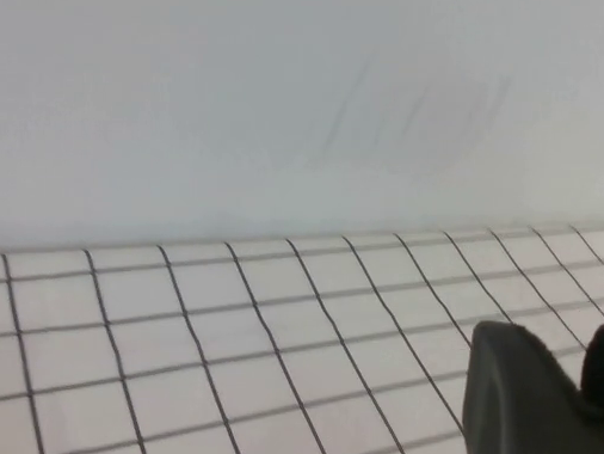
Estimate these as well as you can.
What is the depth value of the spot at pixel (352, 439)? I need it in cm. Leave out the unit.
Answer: 42.1
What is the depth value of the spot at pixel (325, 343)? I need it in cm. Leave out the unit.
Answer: 47.1
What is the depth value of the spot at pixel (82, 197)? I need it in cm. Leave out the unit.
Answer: 43.6
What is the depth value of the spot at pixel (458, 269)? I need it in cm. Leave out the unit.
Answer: 57.4
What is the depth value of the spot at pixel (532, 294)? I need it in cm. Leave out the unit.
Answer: 57.8
